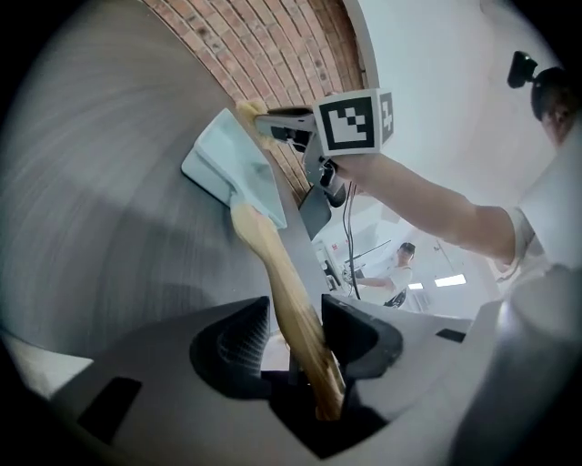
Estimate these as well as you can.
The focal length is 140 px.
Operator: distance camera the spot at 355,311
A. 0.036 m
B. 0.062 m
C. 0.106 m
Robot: B.
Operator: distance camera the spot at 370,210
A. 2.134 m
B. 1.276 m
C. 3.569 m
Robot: B.
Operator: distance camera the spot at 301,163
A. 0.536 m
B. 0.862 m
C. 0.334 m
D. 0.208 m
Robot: B.
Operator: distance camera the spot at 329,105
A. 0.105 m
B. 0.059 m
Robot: A.
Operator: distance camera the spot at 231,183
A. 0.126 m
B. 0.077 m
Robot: A.
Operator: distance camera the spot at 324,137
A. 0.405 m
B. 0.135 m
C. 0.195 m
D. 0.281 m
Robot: B.
